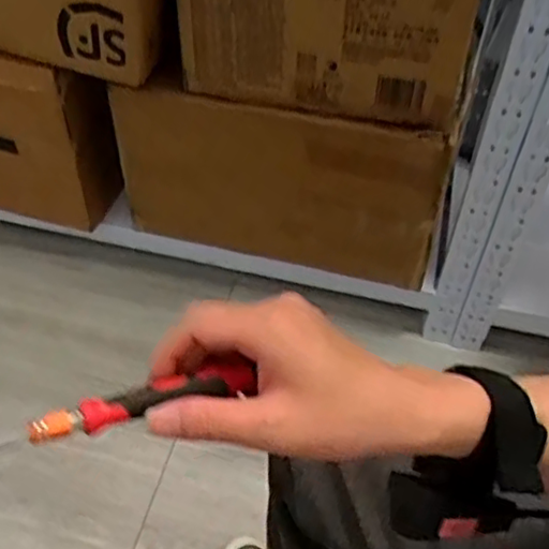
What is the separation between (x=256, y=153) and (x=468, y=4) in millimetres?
379

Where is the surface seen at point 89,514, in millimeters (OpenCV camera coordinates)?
(-268, 344, 1031)

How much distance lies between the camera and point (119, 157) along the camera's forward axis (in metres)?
1.111

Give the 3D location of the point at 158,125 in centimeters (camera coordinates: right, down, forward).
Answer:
(-17.7, -22.6, 103.3)

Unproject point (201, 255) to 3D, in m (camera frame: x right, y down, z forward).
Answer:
(-0.134, -0.035, 1.261)

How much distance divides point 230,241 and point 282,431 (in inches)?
35.92

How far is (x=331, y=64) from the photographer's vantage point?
880 mm

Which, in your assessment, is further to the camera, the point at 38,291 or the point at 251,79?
the point at 38,291

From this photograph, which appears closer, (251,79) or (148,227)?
(251,79)

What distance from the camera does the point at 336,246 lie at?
1148mm

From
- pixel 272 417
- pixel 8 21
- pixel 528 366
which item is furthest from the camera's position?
pixel 528 366

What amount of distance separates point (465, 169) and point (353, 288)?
435 millimetres

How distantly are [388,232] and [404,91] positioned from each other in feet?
0.830

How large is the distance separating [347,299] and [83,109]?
0.563 metres

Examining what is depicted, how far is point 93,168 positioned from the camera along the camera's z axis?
113.2 centimetres

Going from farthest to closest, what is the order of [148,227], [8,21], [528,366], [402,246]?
[528,366]
[148,227]
[402,246]
[8,21]

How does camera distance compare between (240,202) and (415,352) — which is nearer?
(240,202)

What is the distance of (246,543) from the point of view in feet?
3.226

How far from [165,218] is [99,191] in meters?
0.122

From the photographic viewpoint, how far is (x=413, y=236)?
3.511 feet

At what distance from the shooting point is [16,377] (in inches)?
46.55

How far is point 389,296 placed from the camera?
1217mm

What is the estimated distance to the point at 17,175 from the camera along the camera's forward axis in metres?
1.163
